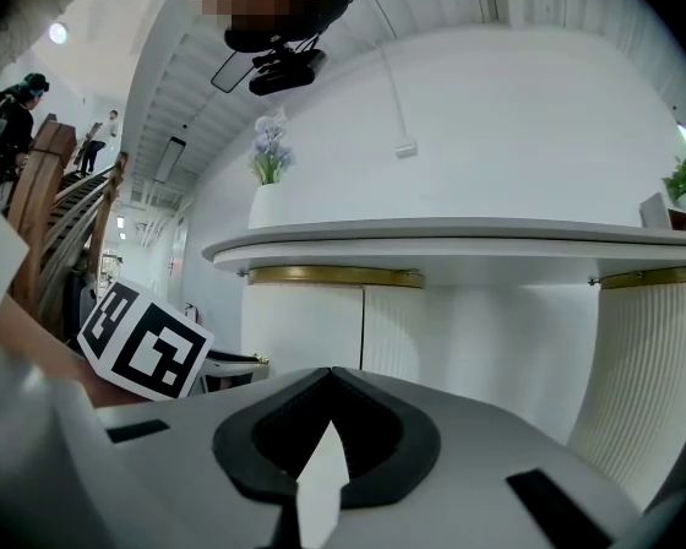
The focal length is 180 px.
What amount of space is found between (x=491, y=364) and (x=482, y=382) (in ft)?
0.223

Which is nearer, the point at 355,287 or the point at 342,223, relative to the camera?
the point at 342,223

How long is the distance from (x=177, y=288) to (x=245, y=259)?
3.039 meters

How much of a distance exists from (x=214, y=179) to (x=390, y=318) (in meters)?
2.568

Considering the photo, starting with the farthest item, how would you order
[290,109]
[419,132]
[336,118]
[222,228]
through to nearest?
[222,228]
[290,109]
[336,118]
[419,132]

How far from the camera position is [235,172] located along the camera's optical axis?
1.526 metres

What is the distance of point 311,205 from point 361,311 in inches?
33.05

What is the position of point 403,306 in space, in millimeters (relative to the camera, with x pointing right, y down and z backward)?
(86, 46, -256)

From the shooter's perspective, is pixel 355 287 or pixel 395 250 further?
pixel 355 287

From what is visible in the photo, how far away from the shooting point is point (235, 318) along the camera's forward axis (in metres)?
1.219

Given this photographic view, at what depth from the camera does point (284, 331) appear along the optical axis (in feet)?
0.765

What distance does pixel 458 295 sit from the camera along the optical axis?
1.783 ft

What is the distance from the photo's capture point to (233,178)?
5.005 feet

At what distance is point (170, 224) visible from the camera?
9.753ft

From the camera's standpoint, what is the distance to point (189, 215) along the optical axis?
222.1cm

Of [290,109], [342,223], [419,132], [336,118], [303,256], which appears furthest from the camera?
[290,109]

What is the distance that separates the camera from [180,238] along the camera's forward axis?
7.628 ft

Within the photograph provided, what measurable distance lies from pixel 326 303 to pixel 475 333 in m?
0.537

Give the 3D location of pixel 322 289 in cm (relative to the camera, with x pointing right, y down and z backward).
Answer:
(-2.6, 2.0, -23.4)

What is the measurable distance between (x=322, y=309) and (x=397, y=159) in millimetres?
784

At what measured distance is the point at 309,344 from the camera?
0.226 metres

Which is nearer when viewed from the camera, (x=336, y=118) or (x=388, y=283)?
(x=388, y=283)

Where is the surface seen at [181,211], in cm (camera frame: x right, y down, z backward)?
(-285.2, -113.9, -254.8)
